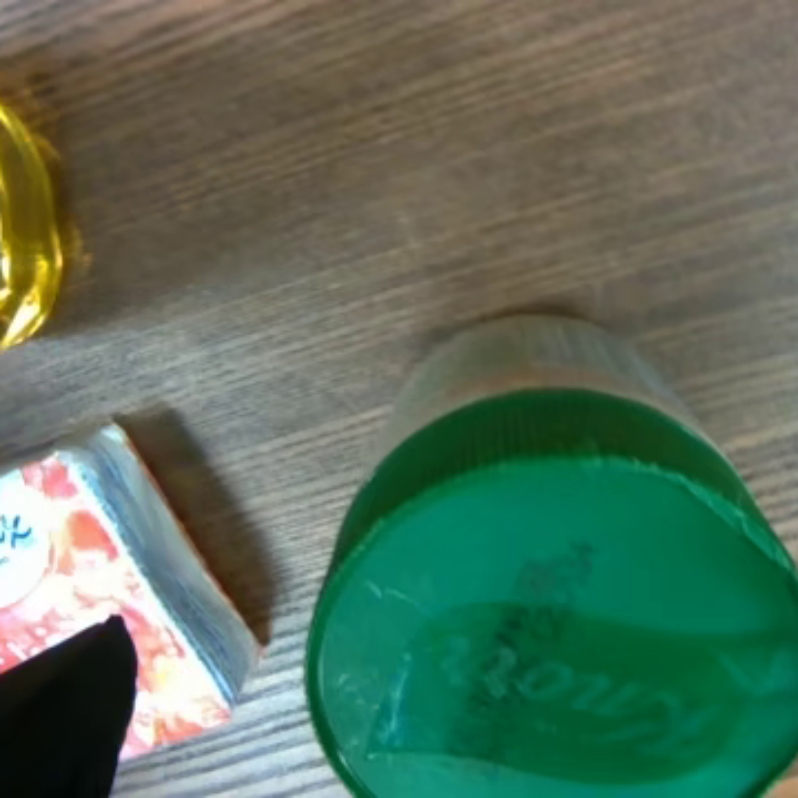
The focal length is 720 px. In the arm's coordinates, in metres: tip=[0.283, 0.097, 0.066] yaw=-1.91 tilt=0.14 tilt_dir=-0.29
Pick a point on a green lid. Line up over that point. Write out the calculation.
Green lid: pixel (566, 632)
Spot straight below the gripper: (476, 661)
Offset right in the picture ≈ 0.011 m
Offset up in the picture ≈ 0.009 m
Picture right, in the arm's axes = (cos(yaw), sin(yaw)) = (cos(-1.91), sin(-1.91)) = (-0.333, -0.943)
Picture up, in the arm's axes = (-sin(yaw), cos(yaw)) = (0.943, -0.333)
Move = offset right × picture right + offset up × picture up = 0.011 × (-0.333, -0.943) + 0.009 × (0.943, -0.333) = (0.005, -0.013) m
Goal = tip + move = (0.283, 0.097) + (0.005, -0.013) = (0.288, 0.084) m
Length of the move = √(0.005² + (-0.013)²) = 0.014 m
Already lined up (within 0.02 m)? 0.014 < 0.02, so yes
